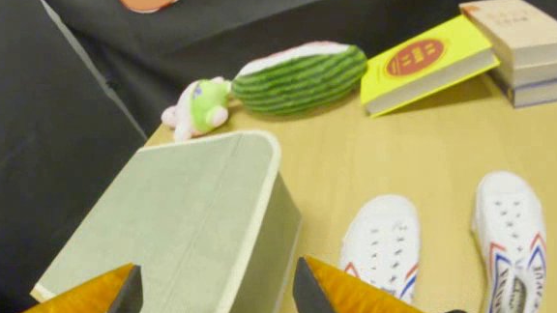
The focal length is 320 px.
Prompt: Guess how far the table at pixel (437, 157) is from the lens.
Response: 45.6 cm

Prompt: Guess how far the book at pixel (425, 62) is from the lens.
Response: 52.4 cm

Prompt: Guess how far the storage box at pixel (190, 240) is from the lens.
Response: 26.0 cm

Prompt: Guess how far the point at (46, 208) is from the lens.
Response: 91.4 cm

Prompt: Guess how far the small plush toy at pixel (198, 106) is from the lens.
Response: 72.0 cm

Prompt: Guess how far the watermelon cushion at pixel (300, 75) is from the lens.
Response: 60.5 cm

